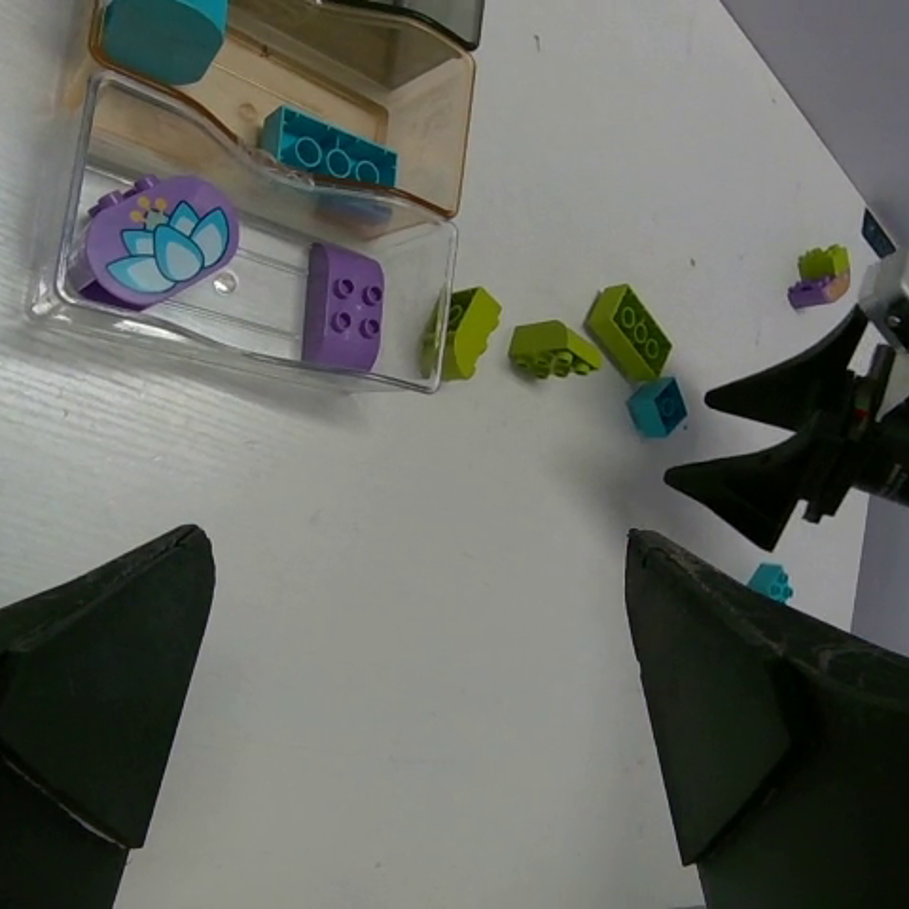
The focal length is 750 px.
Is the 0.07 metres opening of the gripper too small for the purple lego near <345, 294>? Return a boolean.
false
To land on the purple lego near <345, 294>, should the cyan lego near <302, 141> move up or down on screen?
down
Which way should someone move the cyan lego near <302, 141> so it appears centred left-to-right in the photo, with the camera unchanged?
right
